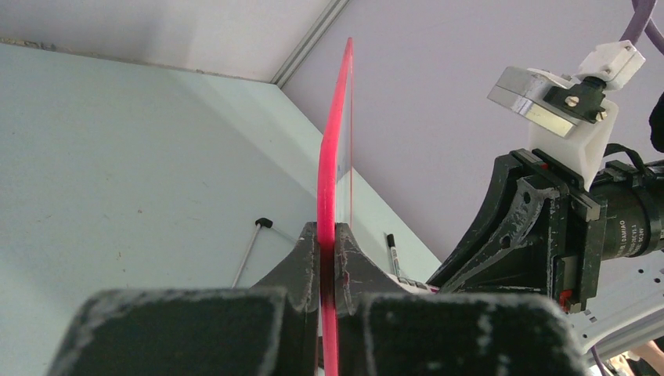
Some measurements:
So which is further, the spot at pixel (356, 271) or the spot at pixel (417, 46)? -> The spot at pixel (417, 46).
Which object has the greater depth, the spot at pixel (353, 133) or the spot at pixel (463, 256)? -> The spot at pixel (353, 133).
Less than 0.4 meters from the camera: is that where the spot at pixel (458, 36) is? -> No.
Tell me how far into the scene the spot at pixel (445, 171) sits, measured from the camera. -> About 0.819 meters.
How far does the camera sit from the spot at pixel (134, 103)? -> About 0.455 meters.
